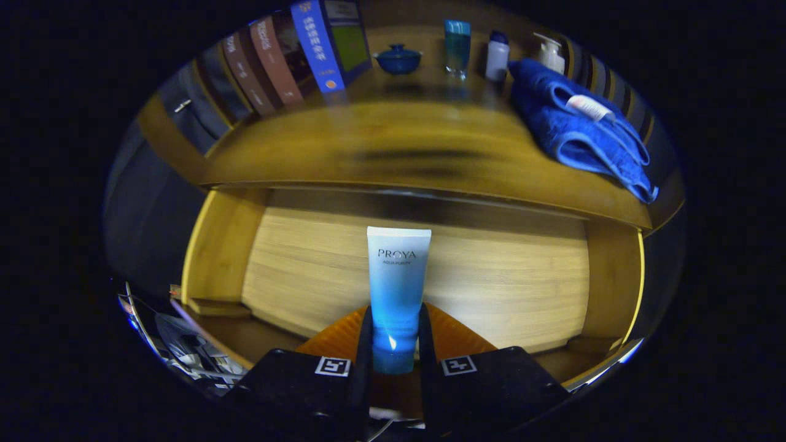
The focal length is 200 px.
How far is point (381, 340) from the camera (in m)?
0.12
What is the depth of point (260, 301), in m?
0.20
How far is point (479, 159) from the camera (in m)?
0.13
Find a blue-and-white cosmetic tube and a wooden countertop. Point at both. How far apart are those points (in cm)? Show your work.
Blue-and-white cosmetic tube: pixel (398, 289), depth ≈ 11.8 cm
Wooden countertop: pixel (393, 147), depth ≈ 13.8 cm
Gap in the image plane ≈ 11.2 cm
Depth gap = 13.8 − 11.8 = 2.0 cm
Total distance = √(gap in the image plane² + depth gap²) = √(11.2² + 2.0²) = 11.4 cm
